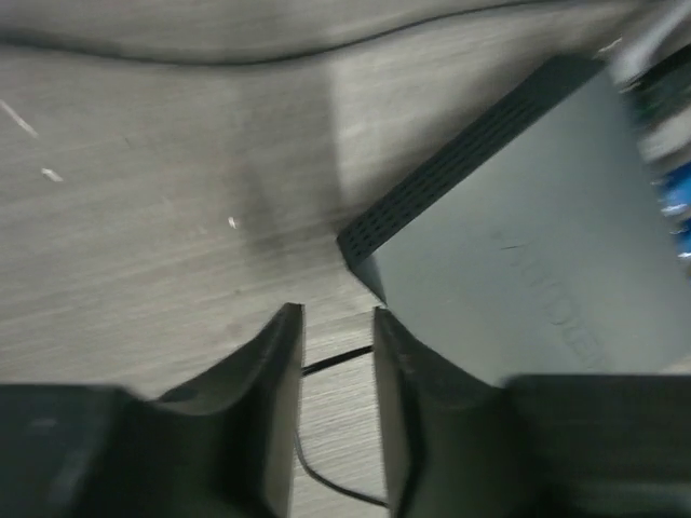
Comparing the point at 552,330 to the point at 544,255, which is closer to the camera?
the point at 544,255

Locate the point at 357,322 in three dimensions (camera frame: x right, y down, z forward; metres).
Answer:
(0.005, 0.026, 0.184)

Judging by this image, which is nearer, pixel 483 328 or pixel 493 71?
pixel 493 71

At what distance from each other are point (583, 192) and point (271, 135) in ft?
0.35

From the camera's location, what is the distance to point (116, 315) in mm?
159

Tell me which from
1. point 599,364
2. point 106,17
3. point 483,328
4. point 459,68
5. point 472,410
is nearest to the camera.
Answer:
point 472,410

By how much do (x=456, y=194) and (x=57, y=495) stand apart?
0.12 meters

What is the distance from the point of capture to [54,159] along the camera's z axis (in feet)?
0.42

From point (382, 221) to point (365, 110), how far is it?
0.04m

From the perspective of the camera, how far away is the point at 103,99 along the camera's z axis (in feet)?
0.40

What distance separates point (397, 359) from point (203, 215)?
89 mm

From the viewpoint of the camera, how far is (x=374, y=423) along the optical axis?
223 mm

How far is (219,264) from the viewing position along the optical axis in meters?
0.16

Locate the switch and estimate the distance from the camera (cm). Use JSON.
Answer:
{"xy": [540, 248], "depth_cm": 15.3}

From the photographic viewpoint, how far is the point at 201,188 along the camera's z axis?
14.1cm

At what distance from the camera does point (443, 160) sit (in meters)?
0.14

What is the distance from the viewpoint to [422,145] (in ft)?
0.49

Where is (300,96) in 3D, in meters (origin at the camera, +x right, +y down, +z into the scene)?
(-0.014, -0.052, 0.133)

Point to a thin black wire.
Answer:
(337, 359)
